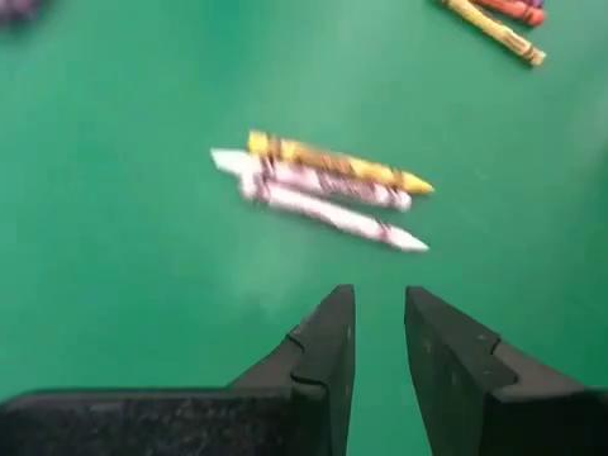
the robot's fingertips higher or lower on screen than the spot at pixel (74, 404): higher
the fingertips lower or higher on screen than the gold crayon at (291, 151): lower
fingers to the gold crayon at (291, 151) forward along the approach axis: 9.3 cm
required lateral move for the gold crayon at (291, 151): left
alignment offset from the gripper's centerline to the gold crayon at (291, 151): left 3.4 cm; up 2.6 cm
